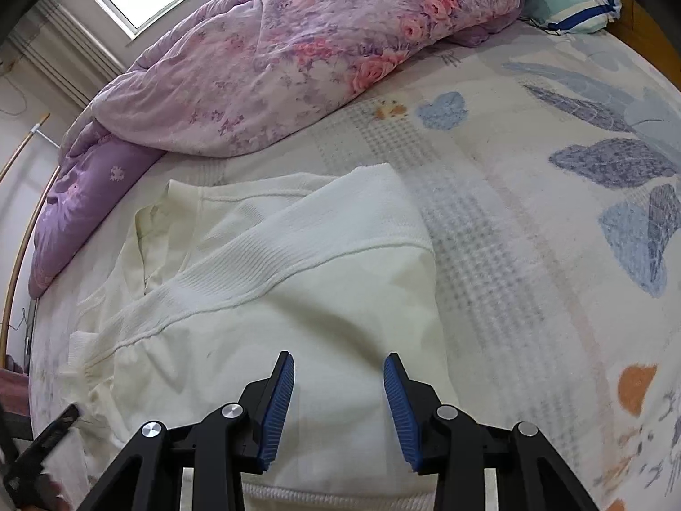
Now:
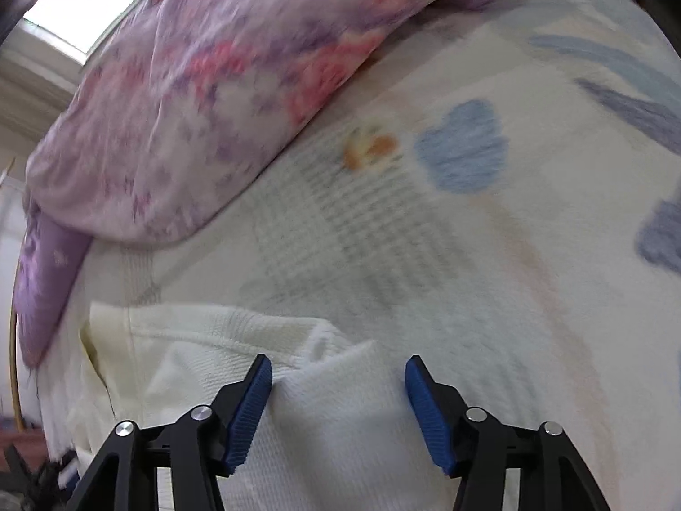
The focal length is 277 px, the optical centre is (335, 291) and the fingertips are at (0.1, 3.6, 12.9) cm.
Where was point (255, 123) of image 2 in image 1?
[329, 86]
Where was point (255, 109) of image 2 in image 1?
[331, 79]
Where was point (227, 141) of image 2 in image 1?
[311, 93]
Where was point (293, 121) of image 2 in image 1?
[349, 91]
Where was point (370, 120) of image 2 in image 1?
[393, 98]
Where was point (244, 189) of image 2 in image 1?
[313, 123]
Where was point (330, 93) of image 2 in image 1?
[371, 82]
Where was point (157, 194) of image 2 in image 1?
[250, 116]
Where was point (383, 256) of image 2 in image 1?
[394, 152]
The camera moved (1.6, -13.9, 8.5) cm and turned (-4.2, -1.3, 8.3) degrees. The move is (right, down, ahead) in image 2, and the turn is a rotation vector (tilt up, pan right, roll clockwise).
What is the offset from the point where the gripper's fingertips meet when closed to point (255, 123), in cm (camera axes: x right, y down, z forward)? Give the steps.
Match in image 1: (329, 86)
Lens distortion: too large to triangulate
Estimated depth ≈ 15.6 cm
Right of the camera ≈ -5.4 cm
Down from the camera ≈ -11.3 cm
From the fingertips = (right, down, depth) - fingertips = (-5.4, -11.3, 15.6) - (0.1, 3.6, 12.9) = (-5.5, -14.9, 2.7) cm
If I closed now, would that point be between the fingertips? no
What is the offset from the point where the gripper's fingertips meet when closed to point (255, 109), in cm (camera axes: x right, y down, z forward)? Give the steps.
Match in image 1: (331, 79)
Lens distortion: too large to triangulate
Estimated depth ≈ 14.9 cm
Right of the camera ≈ -5.3 cm
Down from the camera ≈ -12.0 cm
From the fingertips = (right, down, depth) - fingertips = (-5.3, -12.0, 14.9) - (0.1, 3.6, 12.9) = (-5.4, -15.6, 2.0) cm
If I closed now, would that point be between the fingertips? no
